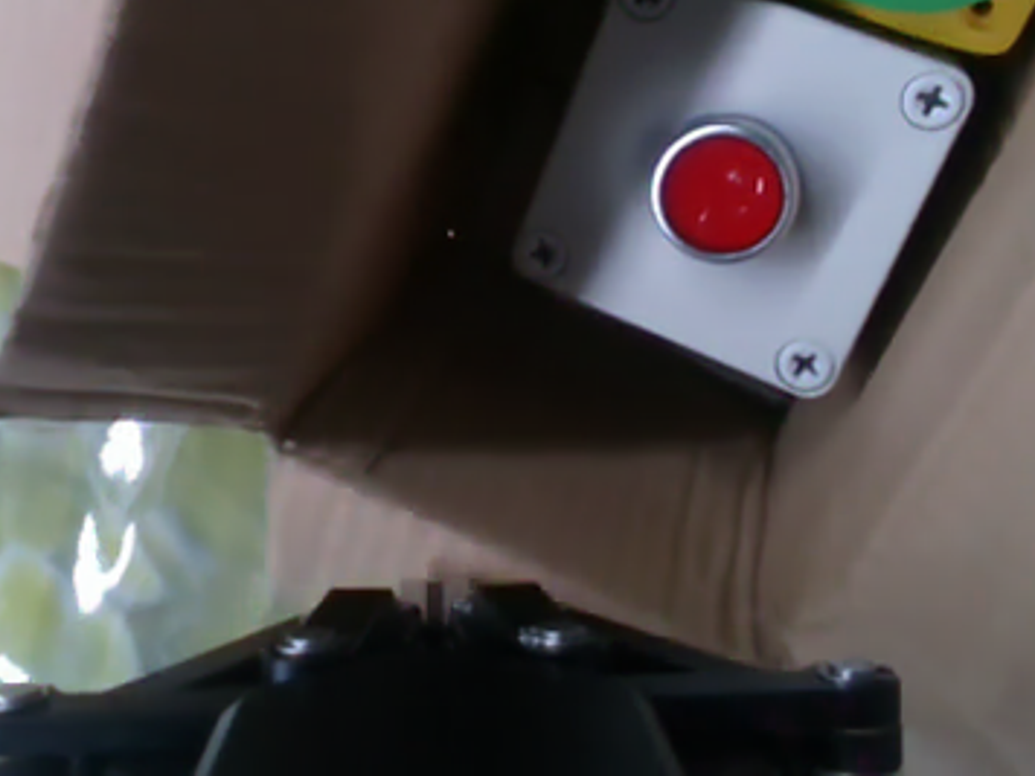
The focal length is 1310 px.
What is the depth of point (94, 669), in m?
0.473
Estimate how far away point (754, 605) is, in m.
0.246
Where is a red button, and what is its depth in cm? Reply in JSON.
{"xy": [725, 184], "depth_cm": 24.8}
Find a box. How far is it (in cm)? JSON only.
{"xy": [1021, 524], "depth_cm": 19.8}
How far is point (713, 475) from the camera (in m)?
0.287
